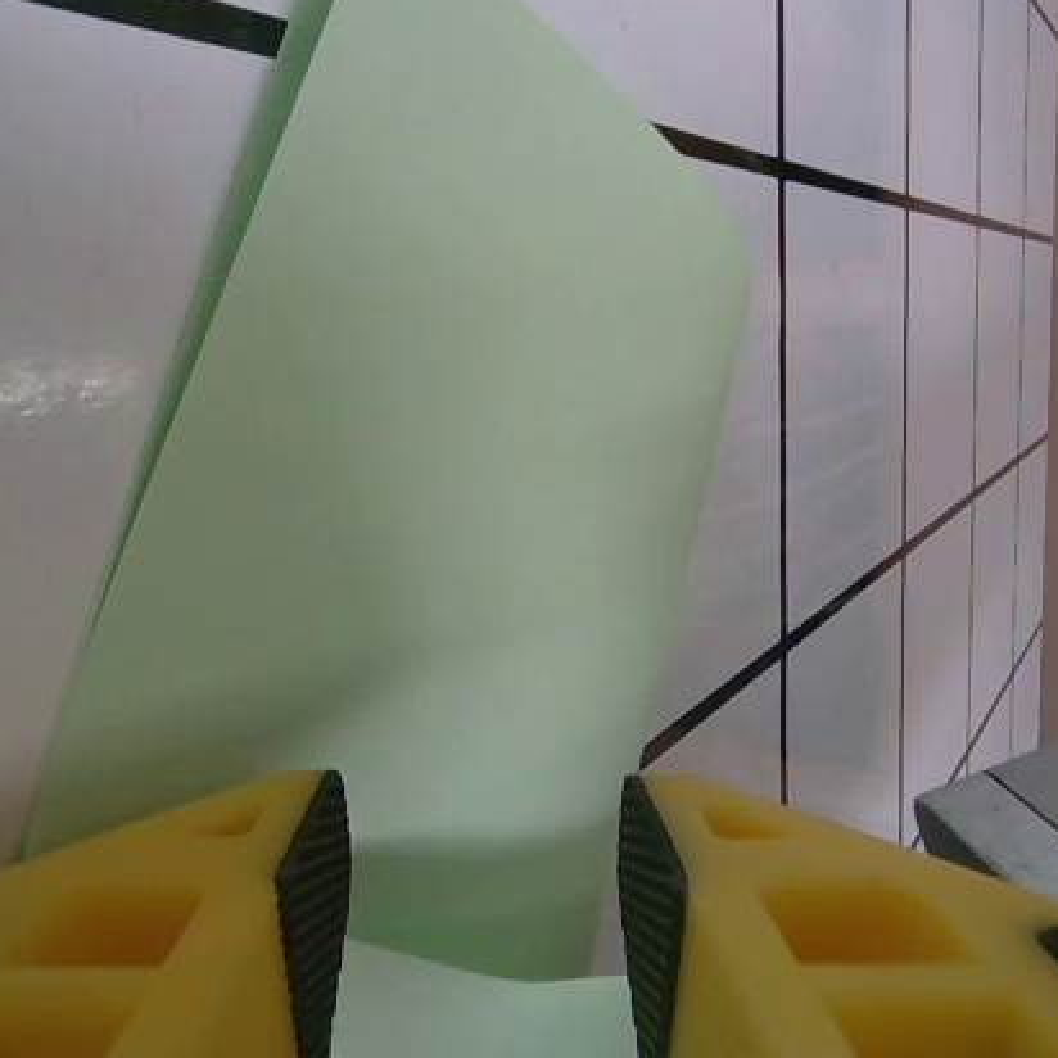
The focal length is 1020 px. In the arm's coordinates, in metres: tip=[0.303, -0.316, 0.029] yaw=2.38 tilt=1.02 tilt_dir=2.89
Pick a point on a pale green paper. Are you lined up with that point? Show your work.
Pale green paper: at (401, 571)
Going straight down, the gripper lands at: (318, 771)
Error right in the picture ≈ 0.013 m
Error up in the picture ≈ 0.019 m
Picture right, in the arm's axes = (cos(yaw), sin(yaw)) = (cos(2.38), sin(2.38)) = (-0.724, 0.690)
Picture up, in the arm's axes = (-sin(yaw), cos(yaw)) = (-0.690, -0.724)
Move = error right * picture right + error up * picture up = 0.013 * (-0.724, 0.690) + 0.019 * (-0.690, -0.724) = (-0.023, -0.005) m
New position = tip + move = (0.303, -0.316) + (-0.023, -0.005) = (0.280, -0.321) m
Length of the move = sqrt((-0.023)^2 + (-0.005)^2) = 0.024 m
Lined up (within 0.02 m)? 0.024 >= 0.02, so no
